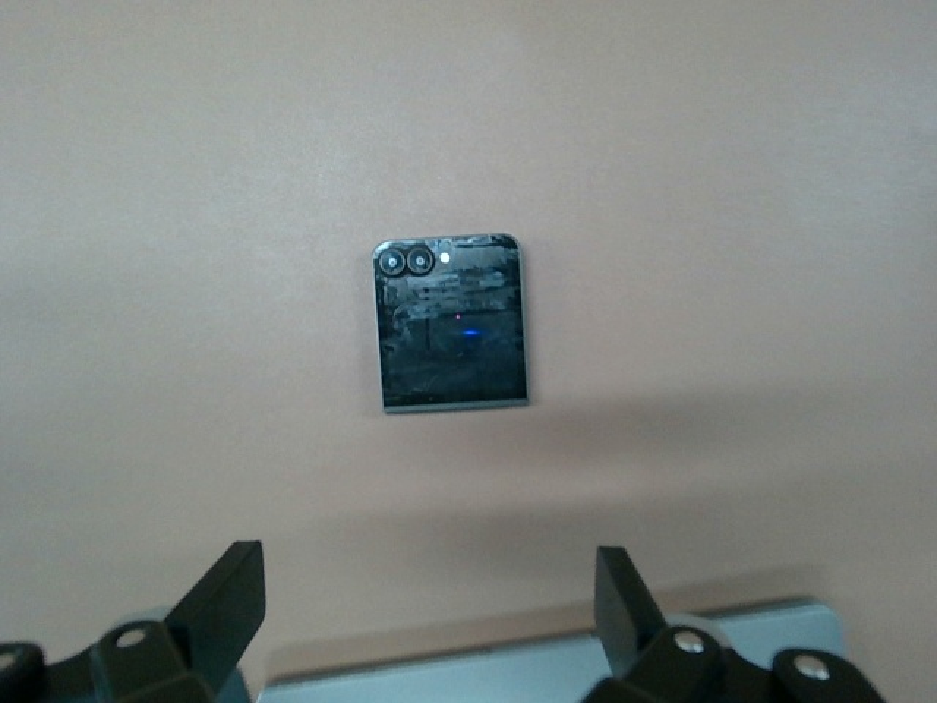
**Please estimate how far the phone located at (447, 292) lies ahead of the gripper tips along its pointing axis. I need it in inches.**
4.6

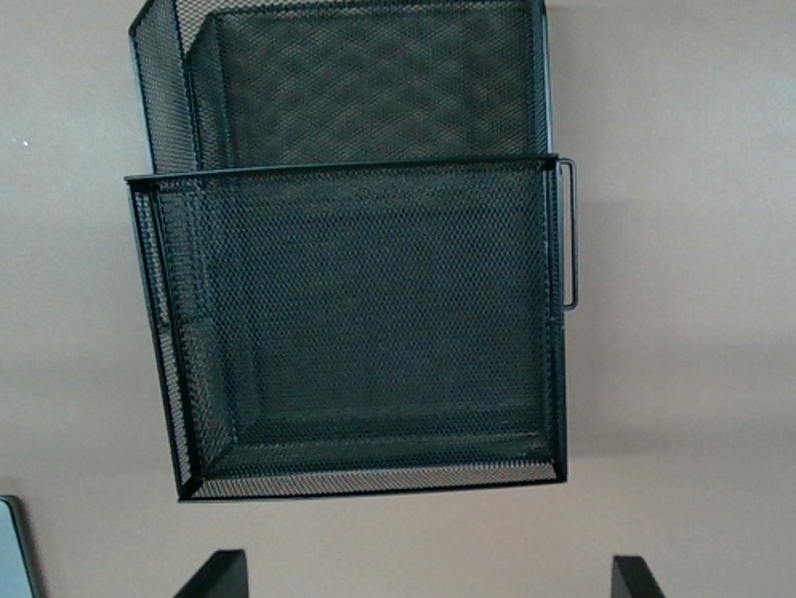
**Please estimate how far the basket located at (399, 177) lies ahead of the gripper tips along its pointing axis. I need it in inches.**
8.7

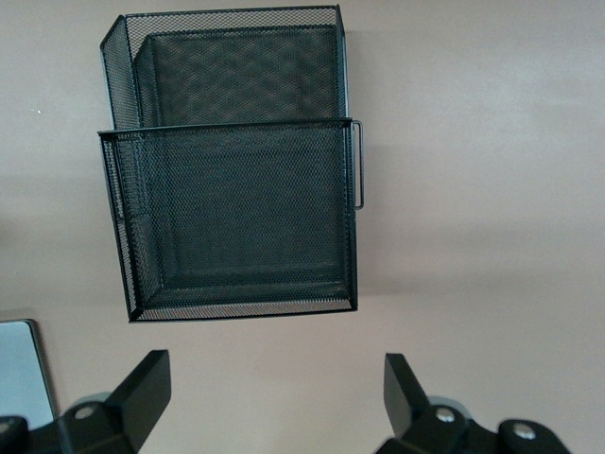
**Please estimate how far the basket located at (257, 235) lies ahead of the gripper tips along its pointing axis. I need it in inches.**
14.2

